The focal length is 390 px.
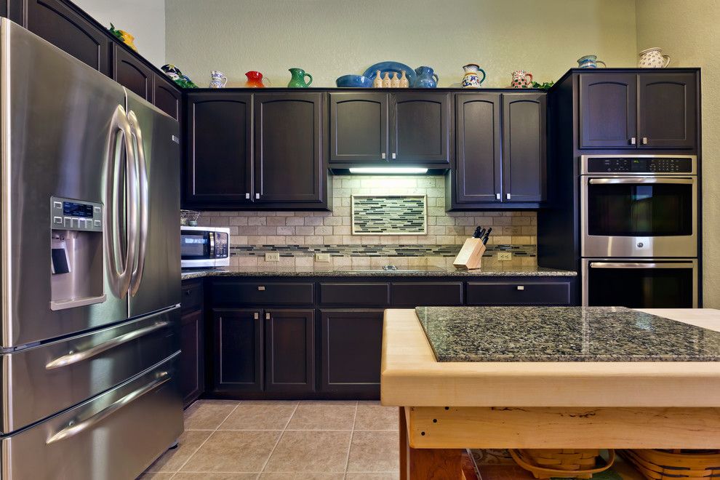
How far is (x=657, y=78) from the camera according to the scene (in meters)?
2.66

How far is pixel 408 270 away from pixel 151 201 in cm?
172

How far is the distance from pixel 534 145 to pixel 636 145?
636 millimetres

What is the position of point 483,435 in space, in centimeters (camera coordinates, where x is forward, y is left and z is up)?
(74, -23, -37)

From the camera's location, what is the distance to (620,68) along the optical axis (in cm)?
265

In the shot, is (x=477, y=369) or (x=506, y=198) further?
(x=506, y=198)

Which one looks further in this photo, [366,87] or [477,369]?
[366,87]

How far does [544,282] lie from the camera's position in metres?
2.66

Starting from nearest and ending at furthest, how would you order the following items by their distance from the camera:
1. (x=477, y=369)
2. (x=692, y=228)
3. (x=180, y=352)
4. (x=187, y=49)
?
1. (x=477, y=369)
2. (x=180, y=352)
3. (x=692, y=228)
4. (x=187, y=49)

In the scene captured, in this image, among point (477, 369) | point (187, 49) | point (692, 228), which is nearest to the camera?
point (477, 369)

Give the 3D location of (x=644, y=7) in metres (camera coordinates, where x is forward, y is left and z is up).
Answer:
(3.18, -2.31, 1.88)

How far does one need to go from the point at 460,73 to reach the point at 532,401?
10.5 feet

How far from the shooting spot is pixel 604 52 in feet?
10.9

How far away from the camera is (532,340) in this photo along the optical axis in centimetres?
88

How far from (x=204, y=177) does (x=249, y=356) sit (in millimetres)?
1376

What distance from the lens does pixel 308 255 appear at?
333cm

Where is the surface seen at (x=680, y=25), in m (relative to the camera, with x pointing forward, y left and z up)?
(2.79, -2.28, 1.53)

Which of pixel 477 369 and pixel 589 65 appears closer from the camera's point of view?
pixel 477 369

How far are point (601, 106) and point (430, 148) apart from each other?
1.18 m

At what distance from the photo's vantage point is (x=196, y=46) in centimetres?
338

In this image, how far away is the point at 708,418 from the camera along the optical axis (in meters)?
0.73

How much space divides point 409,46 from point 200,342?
2871 millimetres

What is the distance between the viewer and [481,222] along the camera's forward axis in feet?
10.8
